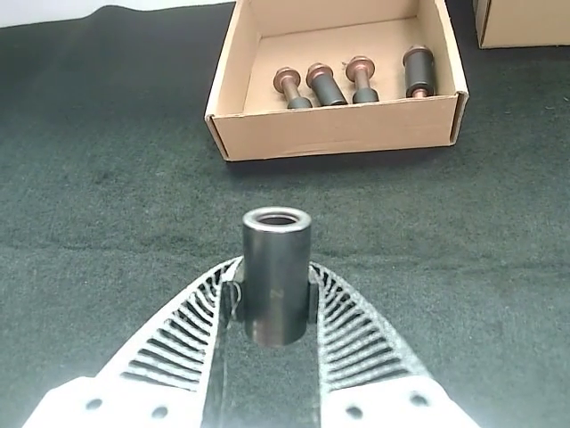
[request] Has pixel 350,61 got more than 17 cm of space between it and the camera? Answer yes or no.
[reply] yes
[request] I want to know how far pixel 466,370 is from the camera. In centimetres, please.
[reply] 17.7 cm
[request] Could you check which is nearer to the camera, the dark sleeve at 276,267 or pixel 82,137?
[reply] the dark sleeve at 276,267
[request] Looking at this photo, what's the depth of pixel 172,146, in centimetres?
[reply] 30.0 cm
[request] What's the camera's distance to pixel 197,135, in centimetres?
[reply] 30.3 cm
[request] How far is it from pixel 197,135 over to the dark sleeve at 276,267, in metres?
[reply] 0.212 m
